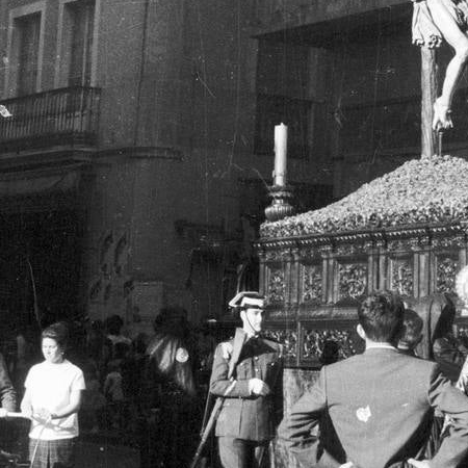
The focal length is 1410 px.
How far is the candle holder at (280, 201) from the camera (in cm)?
1110.9
